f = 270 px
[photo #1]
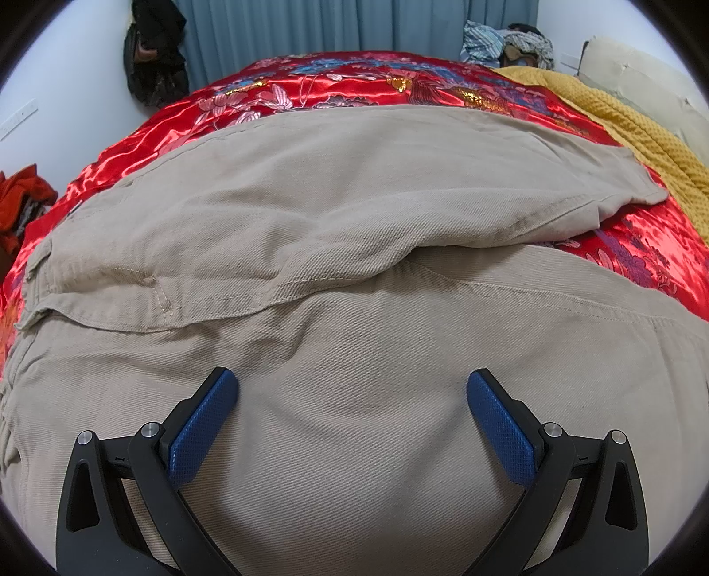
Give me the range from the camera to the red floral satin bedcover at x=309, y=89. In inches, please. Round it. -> 11
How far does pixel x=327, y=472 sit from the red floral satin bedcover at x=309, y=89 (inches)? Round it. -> 15
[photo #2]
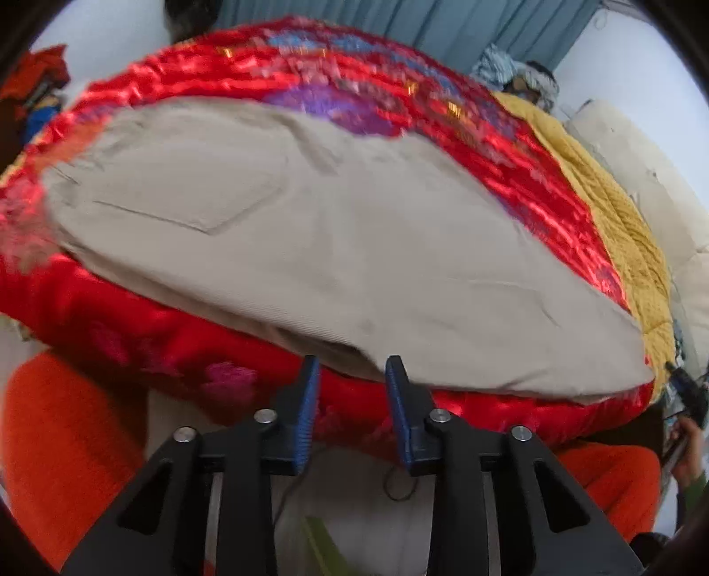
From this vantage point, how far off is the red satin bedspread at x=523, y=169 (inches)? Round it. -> 19
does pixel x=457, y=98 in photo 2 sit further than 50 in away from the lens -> nope
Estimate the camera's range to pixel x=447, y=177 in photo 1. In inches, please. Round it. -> 6
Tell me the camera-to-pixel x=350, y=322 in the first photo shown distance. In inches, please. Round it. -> 4
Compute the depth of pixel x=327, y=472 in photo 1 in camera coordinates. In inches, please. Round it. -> 3
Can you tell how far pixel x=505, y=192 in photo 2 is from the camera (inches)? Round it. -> 14
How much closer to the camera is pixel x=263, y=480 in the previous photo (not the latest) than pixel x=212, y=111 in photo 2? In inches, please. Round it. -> 5
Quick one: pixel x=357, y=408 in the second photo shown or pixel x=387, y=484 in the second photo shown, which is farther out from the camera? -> pixel x=387, y=484 in the second photo shown
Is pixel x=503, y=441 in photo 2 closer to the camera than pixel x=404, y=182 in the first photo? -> yep
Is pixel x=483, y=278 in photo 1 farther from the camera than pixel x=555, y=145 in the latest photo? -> nope
